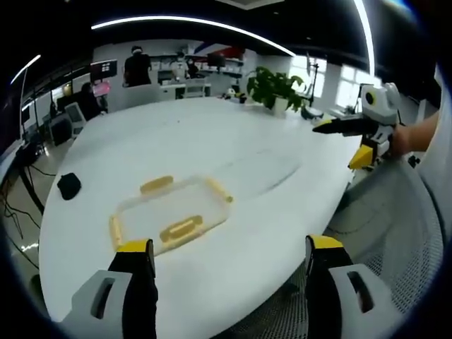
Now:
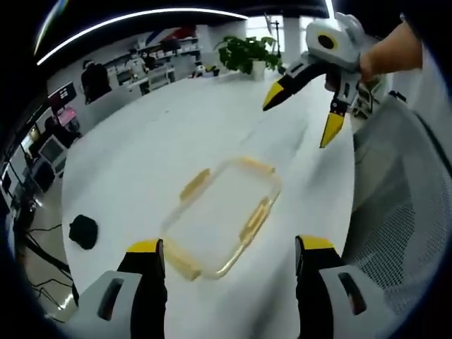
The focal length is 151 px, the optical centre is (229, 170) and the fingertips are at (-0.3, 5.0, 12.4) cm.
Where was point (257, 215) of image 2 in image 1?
[182, 227]
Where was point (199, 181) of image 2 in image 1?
[161, 184]
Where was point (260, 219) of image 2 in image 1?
[189, 234]
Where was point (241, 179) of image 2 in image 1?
[199, 196]
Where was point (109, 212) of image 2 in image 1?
[94, 180]
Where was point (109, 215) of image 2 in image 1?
[92, 182]
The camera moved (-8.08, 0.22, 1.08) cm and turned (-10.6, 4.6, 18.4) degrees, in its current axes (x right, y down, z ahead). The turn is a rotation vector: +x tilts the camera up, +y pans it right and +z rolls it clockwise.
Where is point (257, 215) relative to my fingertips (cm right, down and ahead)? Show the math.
Match in image 1: (182, 227)
Lens distortion: small
Without the rotation = (182, 227) rotated by (10.6, -4.6, -18.4) degrees = (187, 211)
Disparity in x = 187 - 257 = -70 px
Pixels from centre = 187 - 229 = -42 px
Depth = (focal length × move right - pixels from centre × move ahead) / disparity = (151 × (-8.08) - (-42) × 1.08) / (-70) = (-1220.08 - (-45.36)) / (-70) = -1174.72 / (-70) = 16.8 cm
Right of the camera ≈ 3.2 cm
Down from the camera ≈ 5.3 cm
Offset = (right, down, depth) - fingertips = (3.2, 5.3, 16.8) - (-0.3, 5.0, 12.4) = (3.5, 0.3, 4.4) cm
Between the fingers? no
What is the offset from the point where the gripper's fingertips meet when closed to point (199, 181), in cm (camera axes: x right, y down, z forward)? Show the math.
Match in image 1: (161, 184)
Lens distortion: too large to triangulate
Depth ≈ 21.1 cm
Right of the camera = (x - centre x) × depth / focal length = (199 - 229) × 21.1 / 151 = -4.2 cm
Down from the camera = (y - centre y) × depth / focal length = (181 - 170) × 21.1 / 151 = 1.5 cm
Offset = (right, down, depth) - fingertips = (-4.2, 1.5, 21.1) - (-0.3, 5.0, 12.4) = (-3.9, -3.5, 8.7) cm
Between the fingers? no
